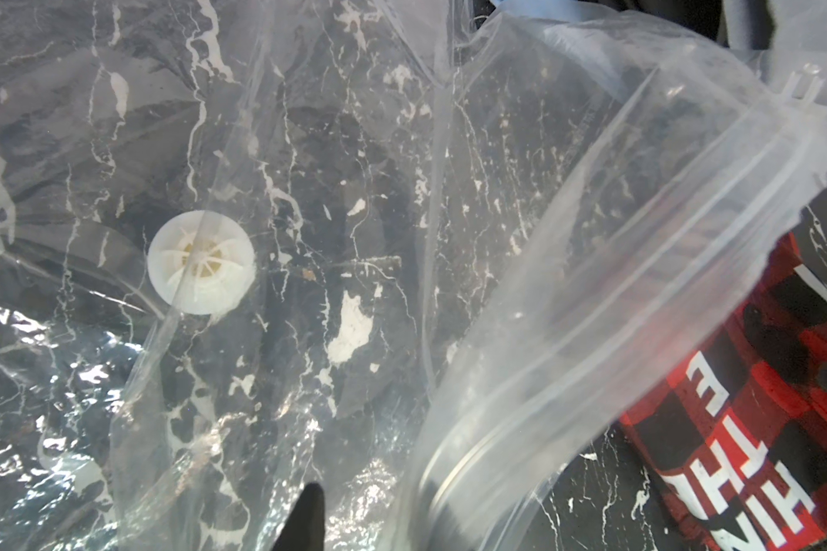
In the photo, the red plaid garment seen at 755,452 is found to the right of the gripper.
Depth-wise, along the approach, the red plaid garment seen at 755,452 lies in front of the fingers by 118 mm.
